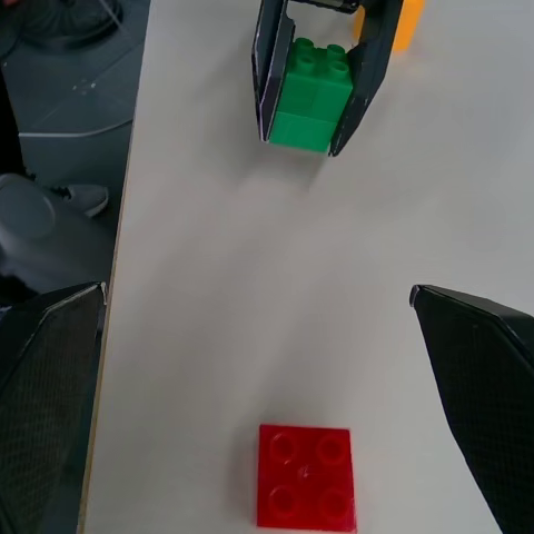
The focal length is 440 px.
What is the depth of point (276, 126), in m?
0.205
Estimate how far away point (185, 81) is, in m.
0.306
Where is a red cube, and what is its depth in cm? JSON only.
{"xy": [306, 481], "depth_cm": 14.2}
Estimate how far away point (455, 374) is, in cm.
8.3
